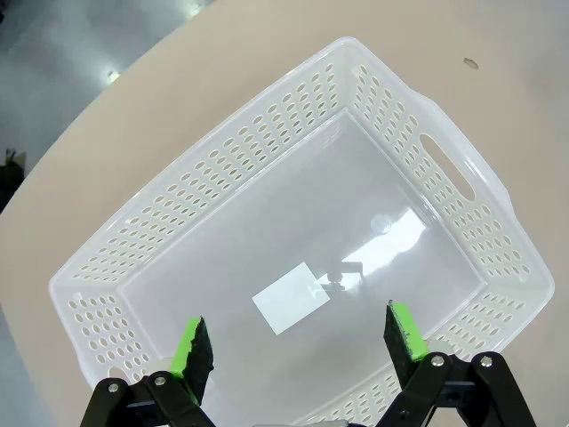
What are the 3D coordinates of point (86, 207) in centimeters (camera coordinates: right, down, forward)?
(-20.0, -1.0, 28.4)

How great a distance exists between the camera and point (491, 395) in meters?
0.066

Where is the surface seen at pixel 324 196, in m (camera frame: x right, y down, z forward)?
(0.032, -0.017, 0.248)

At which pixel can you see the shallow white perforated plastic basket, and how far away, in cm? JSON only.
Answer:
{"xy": [267, 134], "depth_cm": 21.8}

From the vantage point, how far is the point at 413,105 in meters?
0.174

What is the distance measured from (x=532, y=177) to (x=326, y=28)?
232 millimetres

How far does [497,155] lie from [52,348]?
0.487 metres

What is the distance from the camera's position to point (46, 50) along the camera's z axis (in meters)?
1.537

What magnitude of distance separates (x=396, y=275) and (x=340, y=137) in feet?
0.383

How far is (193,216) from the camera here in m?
0.255

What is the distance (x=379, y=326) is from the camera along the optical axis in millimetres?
228

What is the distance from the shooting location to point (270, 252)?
249 millimetres

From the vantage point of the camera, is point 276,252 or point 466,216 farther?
point 276,252

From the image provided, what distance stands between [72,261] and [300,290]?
0.174 metres

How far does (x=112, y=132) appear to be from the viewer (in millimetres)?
289

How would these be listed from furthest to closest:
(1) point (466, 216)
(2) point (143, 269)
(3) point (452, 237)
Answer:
(2) point (143, 269) → (3) point (452, 237) → (1) point (466, 216)

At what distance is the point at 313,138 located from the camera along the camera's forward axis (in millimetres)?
255

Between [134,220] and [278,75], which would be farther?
[278,75]
